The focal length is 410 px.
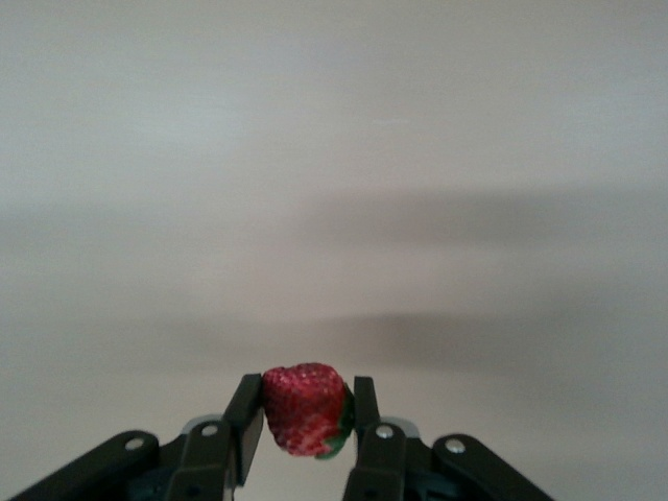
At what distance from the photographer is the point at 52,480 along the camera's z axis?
9.7 cm

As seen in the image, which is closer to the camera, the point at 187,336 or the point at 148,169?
the point at 148,169

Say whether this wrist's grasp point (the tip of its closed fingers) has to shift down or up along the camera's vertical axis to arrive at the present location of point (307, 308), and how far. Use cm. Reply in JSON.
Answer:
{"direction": "up", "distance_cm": 2.4}

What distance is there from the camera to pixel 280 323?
257mm

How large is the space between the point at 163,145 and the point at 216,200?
1.74 inches

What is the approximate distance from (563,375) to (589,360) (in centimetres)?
1.8

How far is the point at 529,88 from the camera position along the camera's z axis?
21.8cm

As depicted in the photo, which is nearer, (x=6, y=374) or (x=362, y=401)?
(x=362, y=401)

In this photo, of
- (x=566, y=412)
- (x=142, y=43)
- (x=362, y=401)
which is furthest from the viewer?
(x=566, y=412)

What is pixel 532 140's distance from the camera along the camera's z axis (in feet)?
0.735

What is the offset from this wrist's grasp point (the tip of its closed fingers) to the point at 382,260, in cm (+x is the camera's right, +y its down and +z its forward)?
(3.8, -5.5, 8.0)

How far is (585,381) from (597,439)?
44 mm

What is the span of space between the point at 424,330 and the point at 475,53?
0.529ft

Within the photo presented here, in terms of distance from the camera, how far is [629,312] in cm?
24.2

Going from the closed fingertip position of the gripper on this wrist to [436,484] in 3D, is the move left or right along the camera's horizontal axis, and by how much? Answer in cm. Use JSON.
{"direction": "right", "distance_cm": 3.7}

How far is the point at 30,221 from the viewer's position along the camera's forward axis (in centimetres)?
25.2

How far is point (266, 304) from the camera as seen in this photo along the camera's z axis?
254mm

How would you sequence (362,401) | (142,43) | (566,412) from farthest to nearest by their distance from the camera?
(566,412) > (142,43) > (362,401)

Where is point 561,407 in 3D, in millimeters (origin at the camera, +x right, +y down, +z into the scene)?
(145, 100, 258)

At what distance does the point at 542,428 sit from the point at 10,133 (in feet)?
1.248

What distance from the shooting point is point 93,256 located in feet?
0.835

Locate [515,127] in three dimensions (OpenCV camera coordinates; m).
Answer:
(0.099, -0.069, 0.223)

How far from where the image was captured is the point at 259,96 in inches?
8.96

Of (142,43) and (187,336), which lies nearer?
(142,43)

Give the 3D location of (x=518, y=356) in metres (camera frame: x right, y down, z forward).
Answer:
(0.114, 0.066, 0.252)

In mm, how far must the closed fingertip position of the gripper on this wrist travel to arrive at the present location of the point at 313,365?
22

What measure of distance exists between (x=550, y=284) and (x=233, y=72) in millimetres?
222
